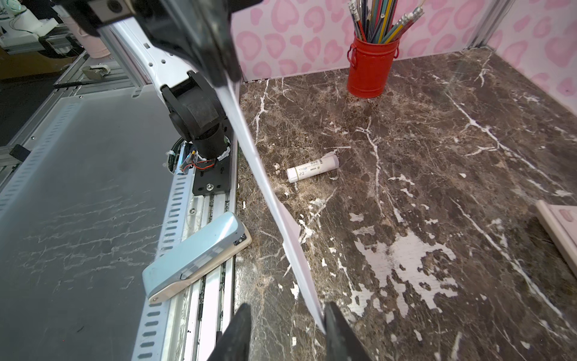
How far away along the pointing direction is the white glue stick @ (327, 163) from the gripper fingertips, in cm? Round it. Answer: 28 cm more.
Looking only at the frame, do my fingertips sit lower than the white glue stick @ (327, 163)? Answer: Yes.
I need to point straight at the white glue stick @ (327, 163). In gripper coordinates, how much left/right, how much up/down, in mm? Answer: The in-plane displacement from the gripper axis to the white glue stick @ (327, 163) amounts to 79 mm to the right and 54 mm down.
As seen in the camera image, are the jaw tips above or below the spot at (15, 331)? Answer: In the camera image, the jaw tips are above the spot at (15, 331).
